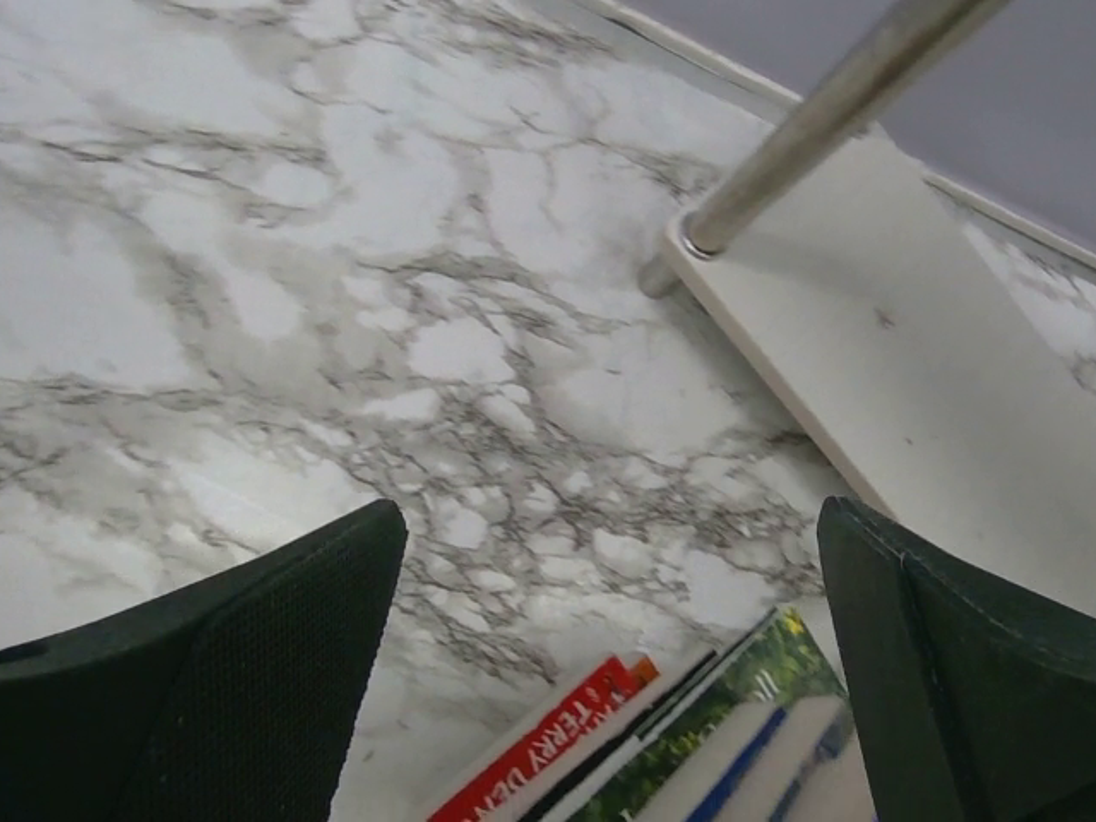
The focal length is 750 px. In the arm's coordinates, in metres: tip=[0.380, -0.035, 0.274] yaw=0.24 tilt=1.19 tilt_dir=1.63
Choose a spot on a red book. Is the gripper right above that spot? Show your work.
Red book: pixel (605, 689)
Where the gripper would land: (423, 586)
Offset right in the picture ≈ 0.077 m
Offset up in the picture ≈ -0.049 m
Picture right, in the arm's axes = (cos(yaw), sin(yaw)) = (cos(0.24), sin(0.24)) = (0.971, 0.238)
Picture up, in the arm's axes = (-sin(yaw), cos(yaw)) = (-0.238, 0.971)
Move = offset right × picture right + offset up × picture up = 0.077 × (0.971, 0.238) + (-0.049) × (-0.238, 0.971) = (0.086, -0.029) m
Target = tip + move = (0.380, -0.035) + (0.086, -0.029) = (0.466, -0.064) m
Length of the move = √(0.086² + (-0.029)²) = 0.091 m
Lined up (within 0.02 m)? 0.091 ≥ 0.02, so no
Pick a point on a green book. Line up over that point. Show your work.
Green book: pixel (776, 668)
Where the gripper would land: (423, 586)
Offset right in the picture ≈ 0.127 m
Offset up in the picture ≈ -0.038 m
Picture right, in the arm's axes = (cos(yaw), sin(yaw)) = (cos(0.24), sin(0.24)) = (0.971, 0.238)
Picture up, in the arm's axes = (-sin(yaw), cos(yaw)) = (-0.238, 0.971)
Move = offset right × picture right + offset up × picture up = 0.127 × (0.971, 0.238) + (-0.038) × (-0.238, 0.971) = (0.132, -0.007) m
Target = tip + move = (0.380, -0.035) + (0.132, -0.007) = (0.512, -0.042) m
Length of the move = √(0.132² + (-0.007)²) = 0.132 m
Lined up before the move (within 0.02 m)? 0.132 ≥ 0.02, so no
